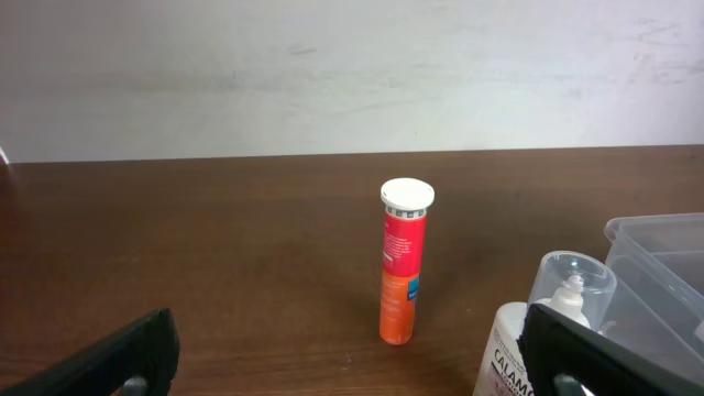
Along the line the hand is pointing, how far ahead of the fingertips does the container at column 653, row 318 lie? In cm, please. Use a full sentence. The remaining forward travel before the fingers are even with the container at column 653, row 318 is 10.9cm.
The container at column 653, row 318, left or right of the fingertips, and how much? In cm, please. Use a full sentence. Centering the tool tip on the container at column 653, row 318 calls for a sideways translation of 20.4cm right.
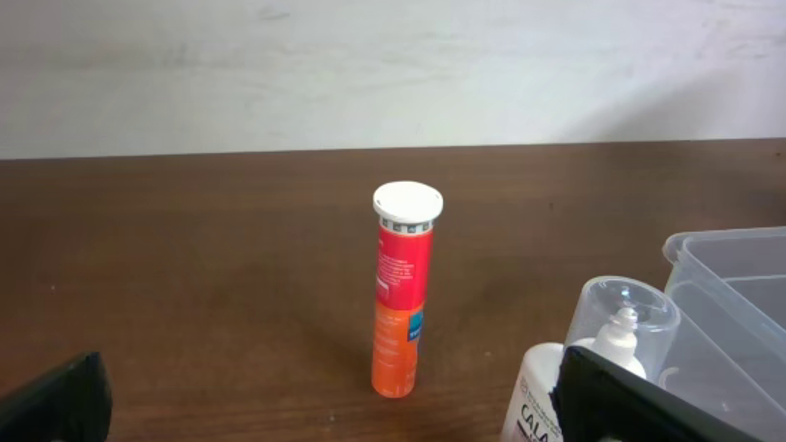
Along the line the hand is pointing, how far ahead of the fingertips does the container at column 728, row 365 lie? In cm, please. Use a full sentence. The remaining forward travel before the fingers are even with the container at column 728, row 365 is 10.9cm.
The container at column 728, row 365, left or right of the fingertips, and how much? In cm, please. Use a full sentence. Centering the tool tip on the container at column 728, row 365 calls for a sideways translation of 20.4cm right.
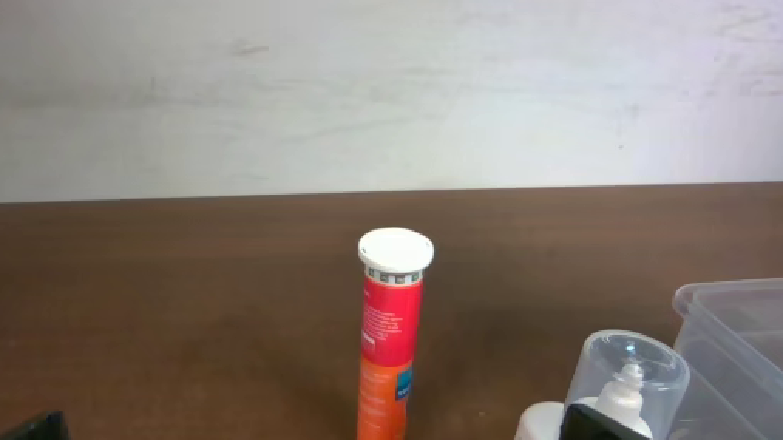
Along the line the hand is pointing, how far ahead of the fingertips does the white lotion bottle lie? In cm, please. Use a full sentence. The remaining forward travel before the fingers are even with the white lotion bottle is 6.0cm.
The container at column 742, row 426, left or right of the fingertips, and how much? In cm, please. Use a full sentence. Centering the tool tip on the container at column 742, row 426 calls for a sideways translation of 20.5cm right.
